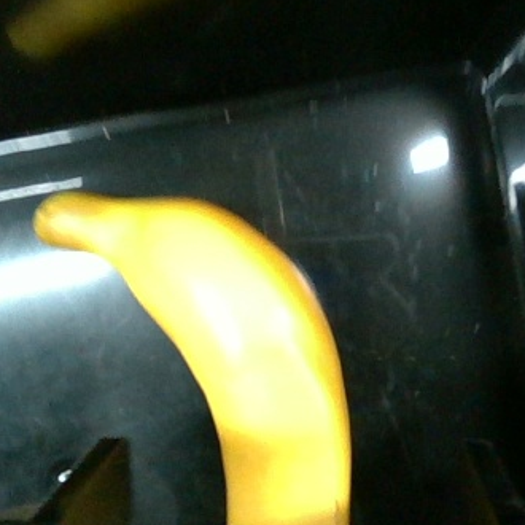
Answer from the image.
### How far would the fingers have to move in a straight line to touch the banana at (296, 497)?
Around 1.8 cm, I'd say.

